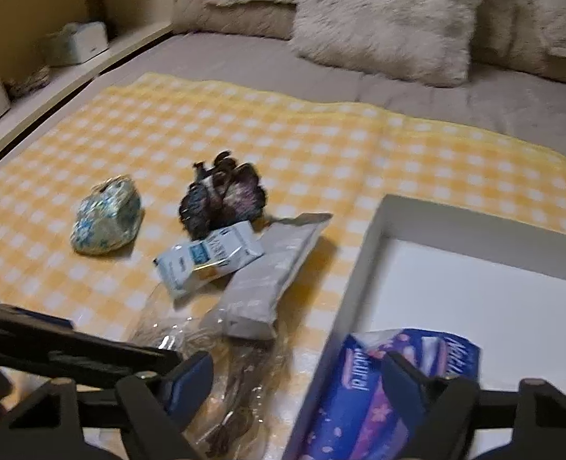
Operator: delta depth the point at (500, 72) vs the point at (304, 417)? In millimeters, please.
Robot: 473 millimeters
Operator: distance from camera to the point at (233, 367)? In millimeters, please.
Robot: 266 millimeters
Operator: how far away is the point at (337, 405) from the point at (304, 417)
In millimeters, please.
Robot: 24 millimeters
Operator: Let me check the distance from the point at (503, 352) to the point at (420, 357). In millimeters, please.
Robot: 109 millimeters
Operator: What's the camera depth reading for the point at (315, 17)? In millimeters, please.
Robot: 673 millimeters
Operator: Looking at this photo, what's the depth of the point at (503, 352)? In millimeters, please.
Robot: 257 millimeters
